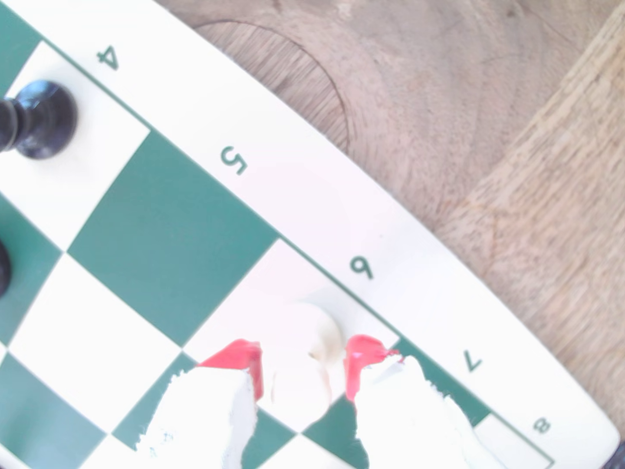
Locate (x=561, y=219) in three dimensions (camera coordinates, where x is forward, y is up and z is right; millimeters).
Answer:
(118, 4, 61)

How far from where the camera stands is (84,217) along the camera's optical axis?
0.114m

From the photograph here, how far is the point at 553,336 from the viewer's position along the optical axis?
0.126 metres

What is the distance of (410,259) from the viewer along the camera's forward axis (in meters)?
0.118

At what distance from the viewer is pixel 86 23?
0.337ft

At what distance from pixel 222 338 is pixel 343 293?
0.030 metres

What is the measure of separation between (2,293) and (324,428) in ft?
0.295

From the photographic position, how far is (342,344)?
0.122 metres

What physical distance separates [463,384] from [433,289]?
0.093 ft

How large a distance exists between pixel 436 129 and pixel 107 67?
7.4 cm

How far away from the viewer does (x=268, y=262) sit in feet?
0.387

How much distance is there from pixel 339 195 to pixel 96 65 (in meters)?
0.062

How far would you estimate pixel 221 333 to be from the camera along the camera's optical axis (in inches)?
4.79

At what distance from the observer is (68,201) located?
0.370ft

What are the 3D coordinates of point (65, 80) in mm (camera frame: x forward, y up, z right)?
(106, 35, -56)

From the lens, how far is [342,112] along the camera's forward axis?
0.365ft

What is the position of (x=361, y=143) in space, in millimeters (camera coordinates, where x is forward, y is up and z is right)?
(113, 19, 11)

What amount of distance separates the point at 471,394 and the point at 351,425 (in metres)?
0.032
